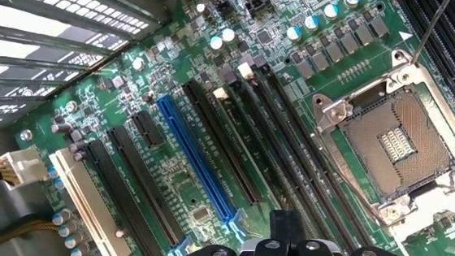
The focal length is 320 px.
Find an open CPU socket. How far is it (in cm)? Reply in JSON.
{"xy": [398, 145], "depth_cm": 20.1}
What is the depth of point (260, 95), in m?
0.204
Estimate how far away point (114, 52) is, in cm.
21.8
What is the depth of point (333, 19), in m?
0.203
